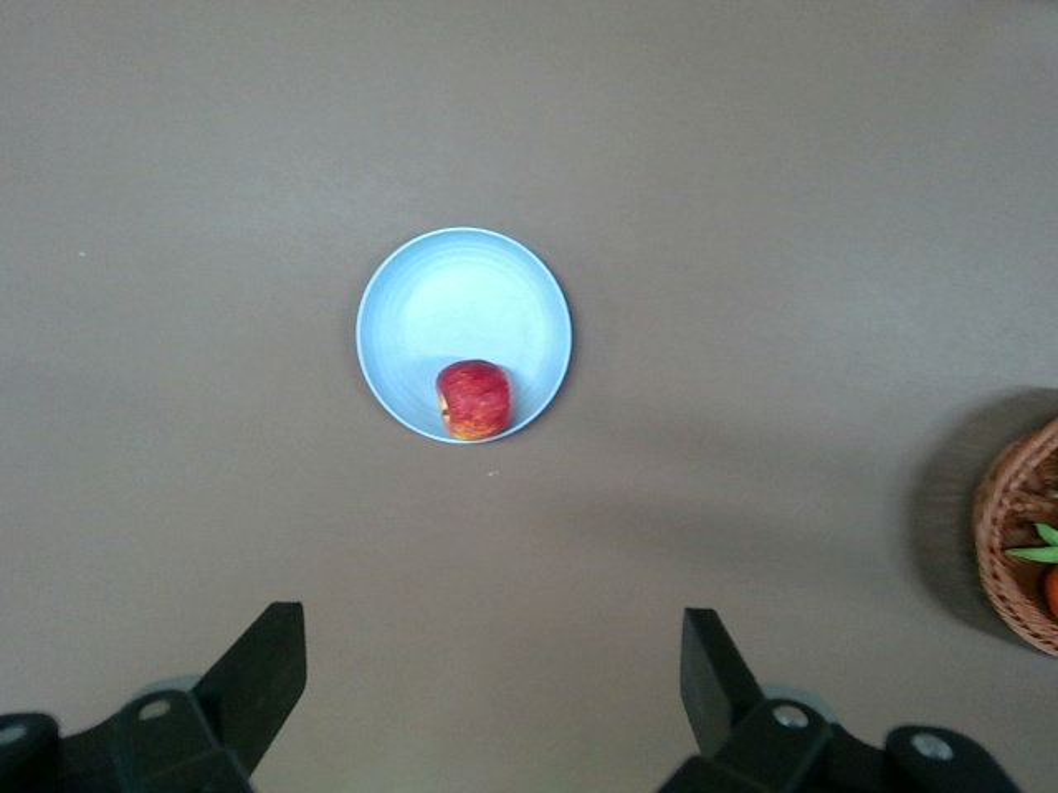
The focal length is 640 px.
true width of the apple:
6.5 cm
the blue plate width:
20.3 cm
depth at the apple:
55.3 cm
